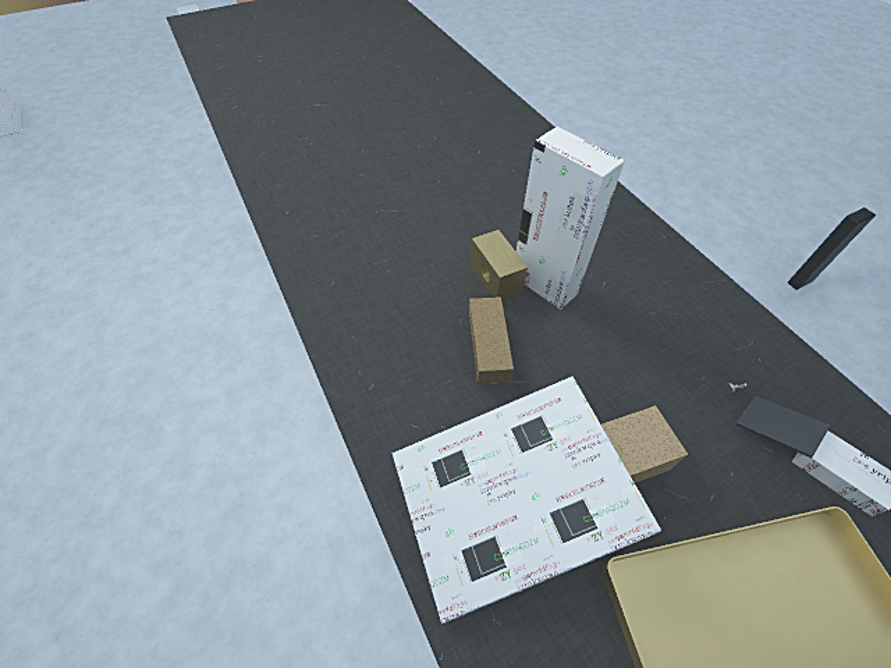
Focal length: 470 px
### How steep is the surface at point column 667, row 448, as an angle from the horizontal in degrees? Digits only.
0

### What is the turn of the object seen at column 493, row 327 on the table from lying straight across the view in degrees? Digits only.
86

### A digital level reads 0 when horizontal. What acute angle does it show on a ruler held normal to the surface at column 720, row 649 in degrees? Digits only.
90

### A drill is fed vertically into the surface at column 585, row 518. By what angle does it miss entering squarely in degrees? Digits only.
14

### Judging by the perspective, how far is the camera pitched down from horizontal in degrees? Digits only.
55

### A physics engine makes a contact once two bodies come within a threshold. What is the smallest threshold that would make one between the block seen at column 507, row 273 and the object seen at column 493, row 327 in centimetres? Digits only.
1.5

